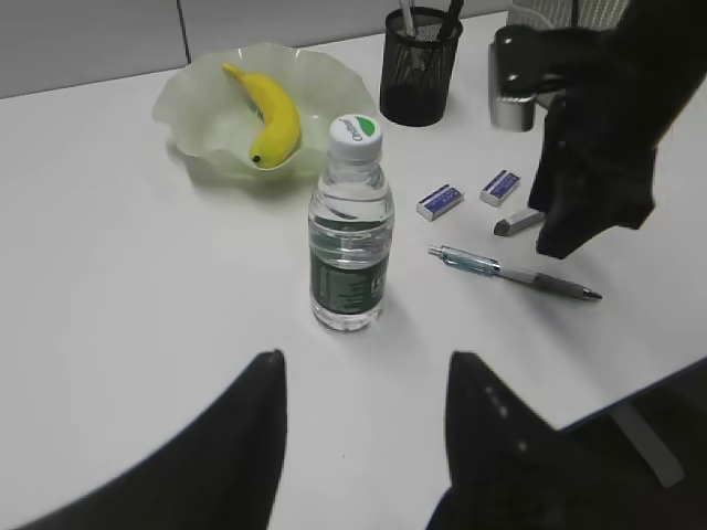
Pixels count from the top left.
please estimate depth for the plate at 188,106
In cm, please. That's 56.7 cm.
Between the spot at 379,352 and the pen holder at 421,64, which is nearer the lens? It's the spot at 379,352.
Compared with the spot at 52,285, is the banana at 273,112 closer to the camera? no
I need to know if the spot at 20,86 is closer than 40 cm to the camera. no
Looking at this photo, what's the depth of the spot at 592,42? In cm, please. 31.3 cm from the camera.
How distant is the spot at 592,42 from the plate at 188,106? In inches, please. Estimated: 15.8 in.
